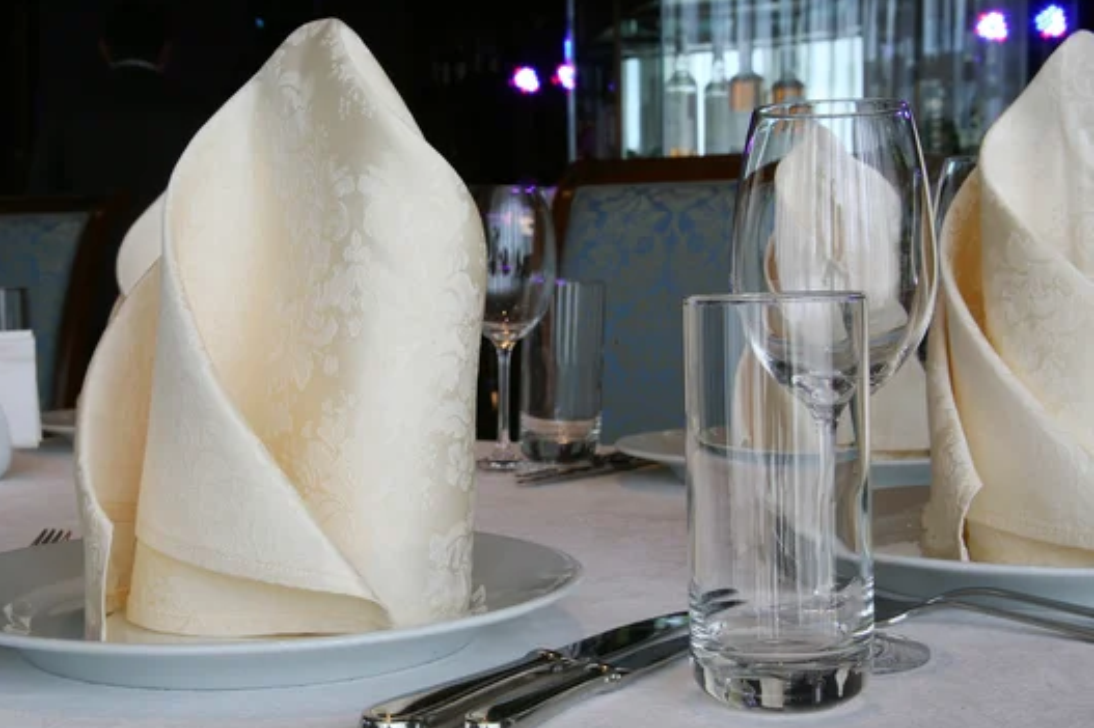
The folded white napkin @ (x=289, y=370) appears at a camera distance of 91.9 centimetres.
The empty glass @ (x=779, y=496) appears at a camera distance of 83.8 centimetres.
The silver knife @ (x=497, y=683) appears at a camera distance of 83.9 centimetres.
